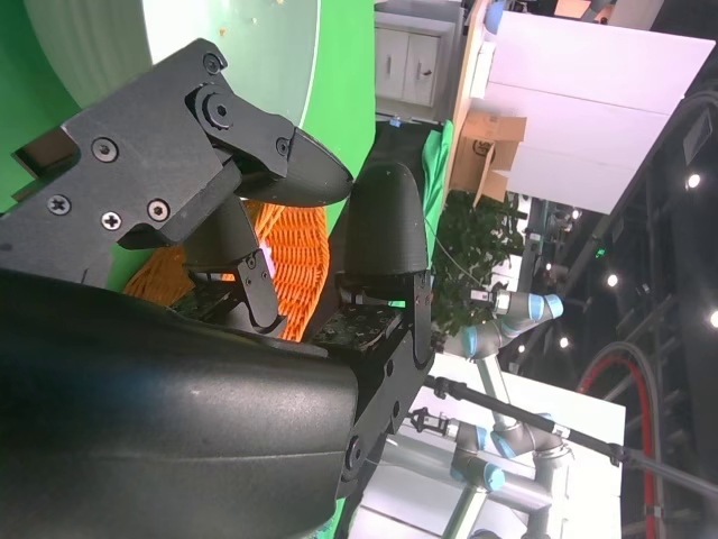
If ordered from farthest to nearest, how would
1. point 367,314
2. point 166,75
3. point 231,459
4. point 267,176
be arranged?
point 367,314 > point 267,176 > point 166,75 > point 231,459

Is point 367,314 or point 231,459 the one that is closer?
point 231,459

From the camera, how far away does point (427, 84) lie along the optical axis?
7.048 feet

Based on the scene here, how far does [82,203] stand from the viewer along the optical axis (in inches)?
3.26

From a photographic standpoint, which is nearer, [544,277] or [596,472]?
[596,472]

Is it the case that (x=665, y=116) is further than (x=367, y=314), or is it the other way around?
(x=665, y=116)

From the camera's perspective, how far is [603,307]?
473.5 cm

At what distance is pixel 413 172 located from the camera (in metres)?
1.217

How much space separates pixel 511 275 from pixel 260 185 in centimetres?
479.4

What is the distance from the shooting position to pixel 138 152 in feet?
0.302

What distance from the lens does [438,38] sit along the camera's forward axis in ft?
6.578

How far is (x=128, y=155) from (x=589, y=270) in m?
5.374

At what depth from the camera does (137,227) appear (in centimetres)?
9.7

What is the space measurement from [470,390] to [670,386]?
143.35 inches

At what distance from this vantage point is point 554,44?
2120mm

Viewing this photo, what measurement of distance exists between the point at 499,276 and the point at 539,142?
2.361 meters

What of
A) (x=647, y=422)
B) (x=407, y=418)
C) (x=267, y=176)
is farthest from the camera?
(x=647, y=422)

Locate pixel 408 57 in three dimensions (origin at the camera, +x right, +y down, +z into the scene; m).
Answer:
(0.215, -1.014, 2.092)

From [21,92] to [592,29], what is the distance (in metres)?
2.444

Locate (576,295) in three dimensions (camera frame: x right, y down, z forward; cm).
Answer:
(239.7, 31.2, 491.6)

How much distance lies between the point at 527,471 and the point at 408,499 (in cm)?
48.2

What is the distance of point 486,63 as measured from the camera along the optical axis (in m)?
2.146

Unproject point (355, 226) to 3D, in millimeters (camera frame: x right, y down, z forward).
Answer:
(-3, -15, 156)
